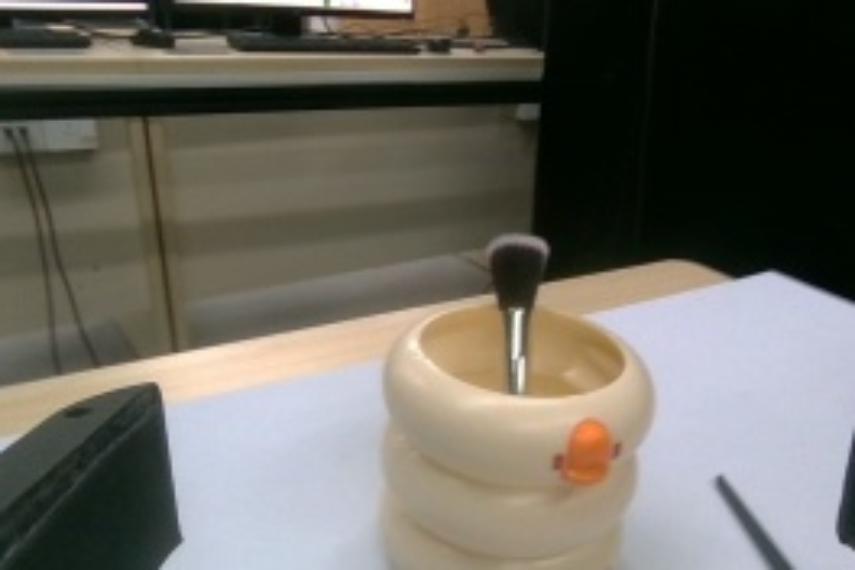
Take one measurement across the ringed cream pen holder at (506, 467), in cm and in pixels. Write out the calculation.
Real size ≈ 9.0 cm
Edges: (383, 461), (633, 461)
Apparent size = 633 − 383 = 250 px
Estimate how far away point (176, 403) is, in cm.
39.0
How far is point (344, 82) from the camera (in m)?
1.100
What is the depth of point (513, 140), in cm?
182.5
